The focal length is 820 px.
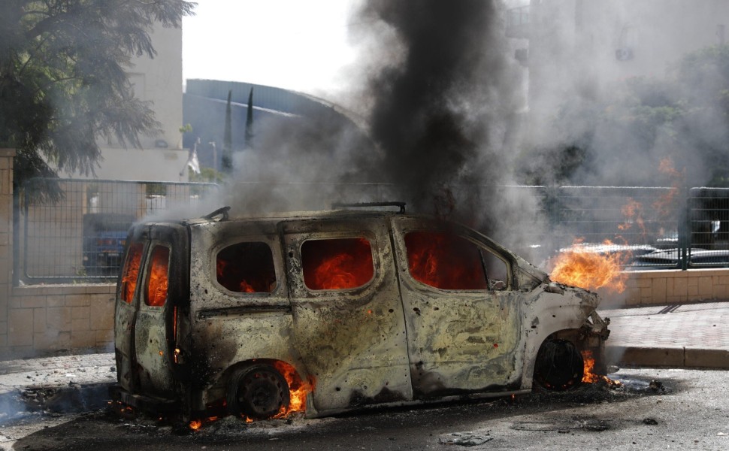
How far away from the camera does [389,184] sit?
10.2 meters

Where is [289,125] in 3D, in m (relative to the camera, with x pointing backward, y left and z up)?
(-12.16, 1.10, 1.48)

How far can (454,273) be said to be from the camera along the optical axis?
267 inches

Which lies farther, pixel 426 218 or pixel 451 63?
pixel 451 63

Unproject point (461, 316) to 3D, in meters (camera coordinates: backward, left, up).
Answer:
(-6.62, -0.78, -0.73)

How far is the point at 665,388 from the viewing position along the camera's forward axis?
757cm

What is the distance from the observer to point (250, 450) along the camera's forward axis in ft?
18.3

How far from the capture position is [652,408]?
6.71 meters

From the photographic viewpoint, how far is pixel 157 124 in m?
12.3

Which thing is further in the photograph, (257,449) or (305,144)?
(305,144)

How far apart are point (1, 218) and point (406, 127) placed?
5085 millimetres

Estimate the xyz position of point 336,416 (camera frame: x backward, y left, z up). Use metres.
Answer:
(-6.48, 0.22, -1.50)

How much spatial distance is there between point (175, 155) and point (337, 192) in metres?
30.6

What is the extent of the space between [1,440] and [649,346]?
6.56m

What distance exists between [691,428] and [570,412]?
3.04ft

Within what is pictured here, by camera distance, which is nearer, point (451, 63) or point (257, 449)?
point (257, 449)

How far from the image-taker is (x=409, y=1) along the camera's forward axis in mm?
10773

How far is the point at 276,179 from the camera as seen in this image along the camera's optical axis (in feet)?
34.7

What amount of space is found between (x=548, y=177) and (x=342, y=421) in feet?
29.8

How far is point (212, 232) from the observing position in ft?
20.4

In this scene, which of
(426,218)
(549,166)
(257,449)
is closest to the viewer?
(257,449)

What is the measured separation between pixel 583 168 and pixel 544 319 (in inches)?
712

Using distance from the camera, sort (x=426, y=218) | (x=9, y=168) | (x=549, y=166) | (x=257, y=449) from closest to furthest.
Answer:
(x=257, y=449) < (x=426, y=218) < (x=9, y=168) < (x=549, y=166)
